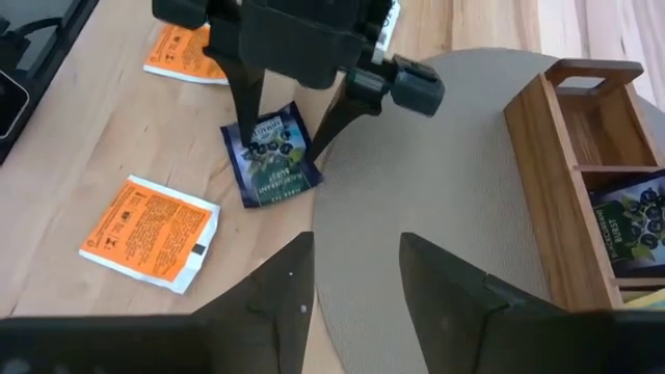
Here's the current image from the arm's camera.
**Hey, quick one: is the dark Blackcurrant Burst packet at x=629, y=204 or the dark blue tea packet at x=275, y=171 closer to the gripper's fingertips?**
dark blue tea packet

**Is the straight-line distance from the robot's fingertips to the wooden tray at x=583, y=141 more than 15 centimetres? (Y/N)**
Y.

